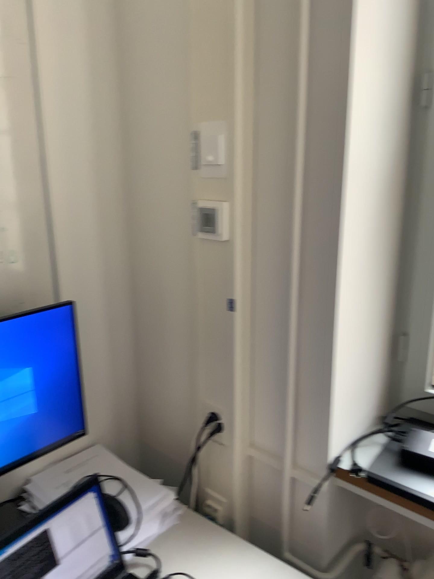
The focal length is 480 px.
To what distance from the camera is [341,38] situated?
0.87 metres

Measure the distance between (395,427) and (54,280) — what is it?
2.95 feet

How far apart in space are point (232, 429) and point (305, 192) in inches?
23.1

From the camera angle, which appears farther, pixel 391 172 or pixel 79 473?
pixel 79 473

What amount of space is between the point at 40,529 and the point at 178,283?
0.65m

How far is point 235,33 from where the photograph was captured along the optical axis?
95 cm

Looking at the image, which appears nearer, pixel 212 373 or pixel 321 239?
pixel 321 239

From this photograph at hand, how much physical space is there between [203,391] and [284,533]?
41cm

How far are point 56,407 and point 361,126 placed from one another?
88 cm

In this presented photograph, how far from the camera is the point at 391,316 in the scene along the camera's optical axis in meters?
1.20

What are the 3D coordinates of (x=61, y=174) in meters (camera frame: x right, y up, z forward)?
(-0.38, 0.27, 1.18)

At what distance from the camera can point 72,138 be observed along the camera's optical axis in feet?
3.92

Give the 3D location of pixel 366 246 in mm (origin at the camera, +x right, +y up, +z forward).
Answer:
(324, 79, 1036)

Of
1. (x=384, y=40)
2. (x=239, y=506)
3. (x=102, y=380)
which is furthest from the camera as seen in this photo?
(x=102, y=380)

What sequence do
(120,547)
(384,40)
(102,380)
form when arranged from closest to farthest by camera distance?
(384,40) → (120,547) → (102,380)

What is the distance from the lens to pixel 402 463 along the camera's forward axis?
103 centimetres

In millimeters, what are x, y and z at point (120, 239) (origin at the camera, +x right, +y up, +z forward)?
(-273, 123, 1362)

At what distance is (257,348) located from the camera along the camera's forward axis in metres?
1.13

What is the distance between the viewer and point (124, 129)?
4.27 ft

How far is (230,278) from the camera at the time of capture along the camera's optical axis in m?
1.08

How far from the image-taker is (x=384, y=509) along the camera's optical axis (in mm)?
1242

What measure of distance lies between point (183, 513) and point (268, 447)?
0.88 feet

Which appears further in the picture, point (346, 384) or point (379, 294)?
point (379, 294)
